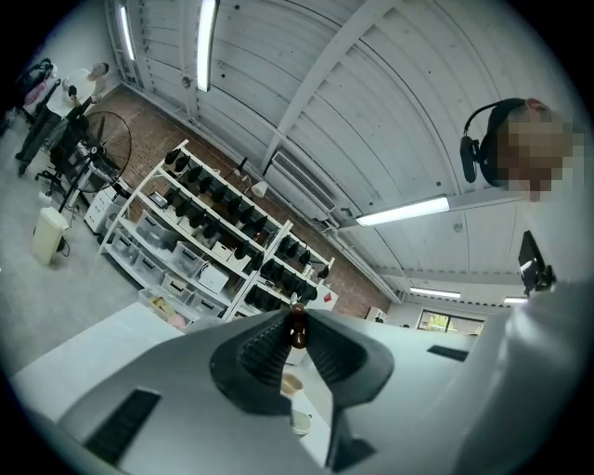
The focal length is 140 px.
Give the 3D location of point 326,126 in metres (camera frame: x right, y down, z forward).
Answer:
(0.413, -1.492, 1.528)

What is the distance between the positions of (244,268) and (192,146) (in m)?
2.843

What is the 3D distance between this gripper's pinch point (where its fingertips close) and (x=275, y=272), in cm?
199.2

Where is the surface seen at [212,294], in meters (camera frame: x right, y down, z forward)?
(-1.114, 0.734, 1.681)

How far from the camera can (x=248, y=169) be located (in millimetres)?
2643

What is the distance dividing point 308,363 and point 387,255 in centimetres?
302.5

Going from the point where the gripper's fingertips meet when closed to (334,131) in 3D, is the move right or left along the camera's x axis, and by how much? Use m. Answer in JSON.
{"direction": "right", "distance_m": 0.512}

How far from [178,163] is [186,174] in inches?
18.13

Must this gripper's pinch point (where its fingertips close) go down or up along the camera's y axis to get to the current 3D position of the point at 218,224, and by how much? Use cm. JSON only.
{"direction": "up", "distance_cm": 27.2}

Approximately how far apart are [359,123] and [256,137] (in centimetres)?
187.5

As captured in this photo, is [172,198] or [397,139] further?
[172,198]

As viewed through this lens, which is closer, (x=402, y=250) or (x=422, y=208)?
(x=422, y=208)

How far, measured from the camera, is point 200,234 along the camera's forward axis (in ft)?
5.557

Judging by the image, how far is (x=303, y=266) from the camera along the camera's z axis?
245.7cm

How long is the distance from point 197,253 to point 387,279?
5.044 meters

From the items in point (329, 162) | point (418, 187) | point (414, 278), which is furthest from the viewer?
point (414, 278)

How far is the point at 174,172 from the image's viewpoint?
1702mm

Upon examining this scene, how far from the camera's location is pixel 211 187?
187.2 cm

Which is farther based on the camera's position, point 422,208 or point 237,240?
point 237,240

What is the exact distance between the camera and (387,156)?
1410mm

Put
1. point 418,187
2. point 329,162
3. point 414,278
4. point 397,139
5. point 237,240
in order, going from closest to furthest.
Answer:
point 397,139, point 418,187, point 329,162, point 237,240, point 414,278

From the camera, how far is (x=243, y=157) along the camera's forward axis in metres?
2.838

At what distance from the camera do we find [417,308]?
3.497 m

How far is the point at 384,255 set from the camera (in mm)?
3197

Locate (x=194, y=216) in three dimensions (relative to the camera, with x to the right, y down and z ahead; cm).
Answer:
(-133.1, -31.7, 163.4)

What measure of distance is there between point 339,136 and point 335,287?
3.192 m

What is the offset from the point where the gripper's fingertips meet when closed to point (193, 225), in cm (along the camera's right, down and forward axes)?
(-135.2, -24.7, 153.0)
